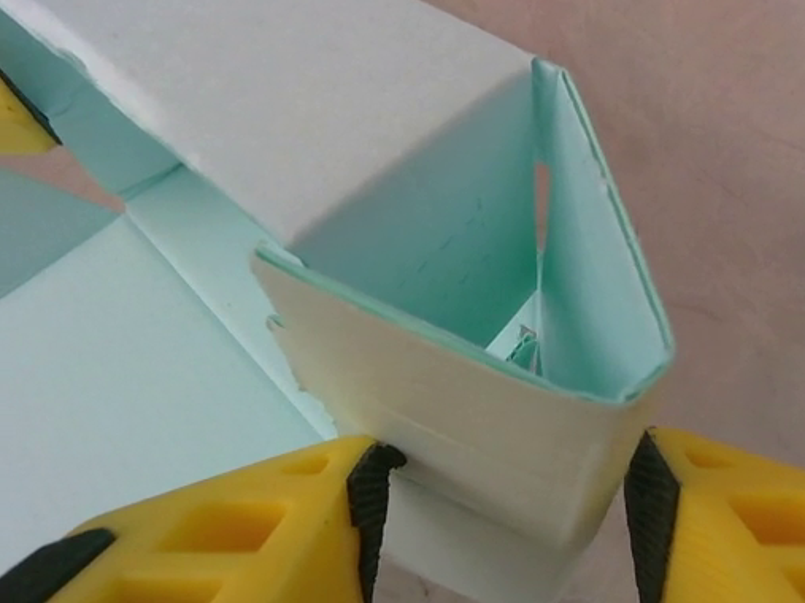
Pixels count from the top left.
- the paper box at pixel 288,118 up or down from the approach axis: up
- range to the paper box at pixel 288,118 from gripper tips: 0.058 m
